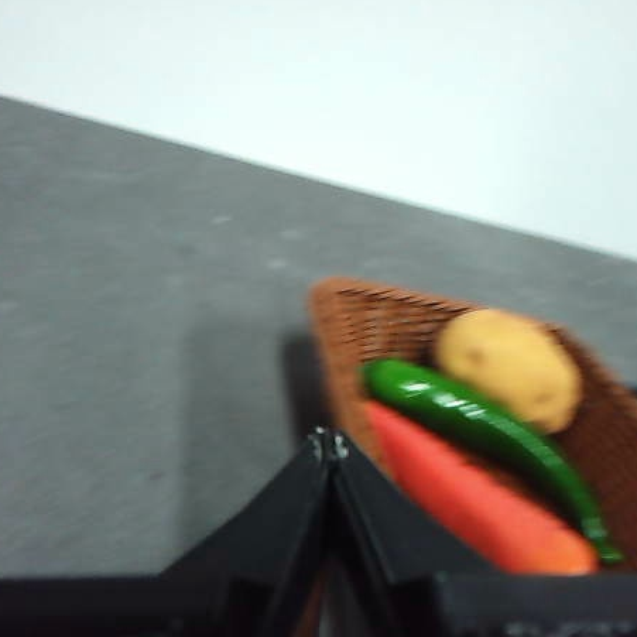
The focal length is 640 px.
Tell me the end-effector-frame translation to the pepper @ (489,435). right: 88 mm, down: 112 mm and forward: 197 mm
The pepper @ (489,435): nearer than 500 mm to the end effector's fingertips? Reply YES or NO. YES
